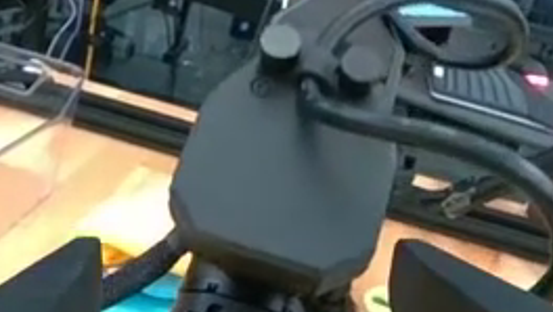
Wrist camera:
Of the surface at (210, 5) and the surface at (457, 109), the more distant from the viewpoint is the surface at (210, 5).
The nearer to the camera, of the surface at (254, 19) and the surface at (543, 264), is the surface at (543, 264).
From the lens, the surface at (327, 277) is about 193 mm away.
